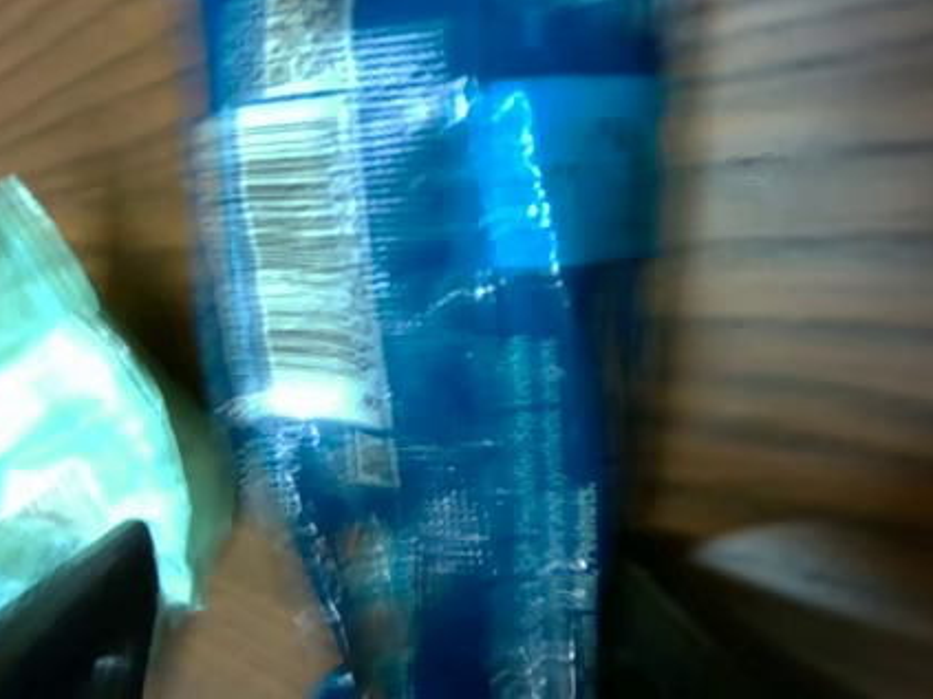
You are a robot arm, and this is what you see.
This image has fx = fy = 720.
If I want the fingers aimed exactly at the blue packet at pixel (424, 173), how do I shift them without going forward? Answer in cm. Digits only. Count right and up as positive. +0.6, +5.3
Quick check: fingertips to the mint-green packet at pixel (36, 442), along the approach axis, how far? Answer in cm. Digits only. 2.8
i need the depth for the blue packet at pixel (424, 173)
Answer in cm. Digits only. 7.1
